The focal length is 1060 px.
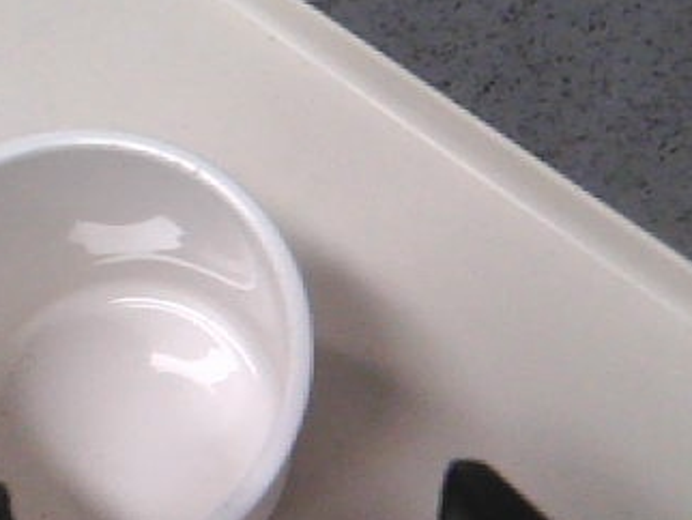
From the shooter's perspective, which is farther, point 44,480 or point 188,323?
point 188,323

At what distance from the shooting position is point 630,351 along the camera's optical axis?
0.292 meters

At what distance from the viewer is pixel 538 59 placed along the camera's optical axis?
12.85 inches

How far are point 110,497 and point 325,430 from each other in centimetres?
5.9

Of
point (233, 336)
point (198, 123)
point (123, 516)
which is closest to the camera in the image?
point (123, 516)

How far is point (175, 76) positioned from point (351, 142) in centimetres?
5.8

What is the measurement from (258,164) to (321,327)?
2.08 inches

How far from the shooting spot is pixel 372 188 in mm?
306

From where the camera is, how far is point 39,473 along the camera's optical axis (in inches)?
10.62

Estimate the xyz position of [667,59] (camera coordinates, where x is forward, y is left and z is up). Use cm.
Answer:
(32.8, -9.4, 5.9)

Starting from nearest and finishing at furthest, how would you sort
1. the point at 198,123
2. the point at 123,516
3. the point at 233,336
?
1. the point at 123,516
2. the point at 233,336
3. the point at 198,123

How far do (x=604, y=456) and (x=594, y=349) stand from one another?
2.8 centimetres

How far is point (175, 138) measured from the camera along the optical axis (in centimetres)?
31.0

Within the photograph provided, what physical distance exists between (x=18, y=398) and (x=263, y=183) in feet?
0.302

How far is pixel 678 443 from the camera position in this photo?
28.4 cm

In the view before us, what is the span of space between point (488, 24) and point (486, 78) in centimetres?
1.9

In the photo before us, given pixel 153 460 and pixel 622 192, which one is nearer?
pixel 153 460

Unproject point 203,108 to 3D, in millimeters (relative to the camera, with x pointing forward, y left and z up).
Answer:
(313, 43, 45)

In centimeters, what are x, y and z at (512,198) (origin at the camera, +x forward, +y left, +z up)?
(30.5, -4.6, 1.7)

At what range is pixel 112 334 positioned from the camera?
288 millimetres

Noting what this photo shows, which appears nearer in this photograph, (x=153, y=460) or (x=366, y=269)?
(x=153, y=460)

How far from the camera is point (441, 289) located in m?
0.296

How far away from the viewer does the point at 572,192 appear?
297mm
